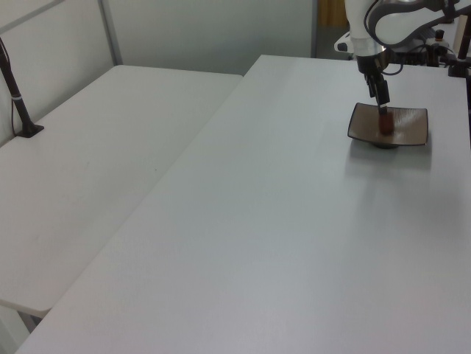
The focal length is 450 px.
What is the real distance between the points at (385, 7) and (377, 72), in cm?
22.1
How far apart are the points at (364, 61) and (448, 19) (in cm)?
24.7
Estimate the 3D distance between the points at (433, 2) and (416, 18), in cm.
4.3
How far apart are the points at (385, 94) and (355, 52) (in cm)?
12.7
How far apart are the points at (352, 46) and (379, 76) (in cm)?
10.4
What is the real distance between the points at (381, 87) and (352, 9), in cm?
20.7
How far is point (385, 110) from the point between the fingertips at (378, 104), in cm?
5.8
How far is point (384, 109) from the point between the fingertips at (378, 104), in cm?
5.9
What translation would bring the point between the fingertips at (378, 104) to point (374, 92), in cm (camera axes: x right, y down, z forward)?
-3.3, -1.9, -6.8
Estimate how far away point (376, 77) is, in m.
1.134
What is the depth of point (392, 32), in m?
0.935
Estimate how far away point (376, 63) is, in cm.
111.0
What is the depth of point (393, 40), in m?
0.947
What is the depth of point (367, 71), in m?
1.130
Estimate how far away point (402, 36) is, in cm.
93.7
